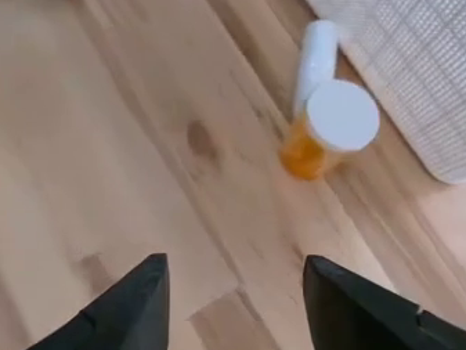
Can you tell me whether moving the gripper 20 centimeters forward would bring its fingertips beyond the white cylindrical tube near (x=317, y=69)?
no
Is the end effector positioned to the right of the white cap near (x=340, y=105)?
no
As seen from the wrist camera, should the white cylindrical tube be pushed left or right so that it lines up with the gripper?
left
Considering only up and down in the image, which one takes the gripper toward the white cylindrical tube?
up
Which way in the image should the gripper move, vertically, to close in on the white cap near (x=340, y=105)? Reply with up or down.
up
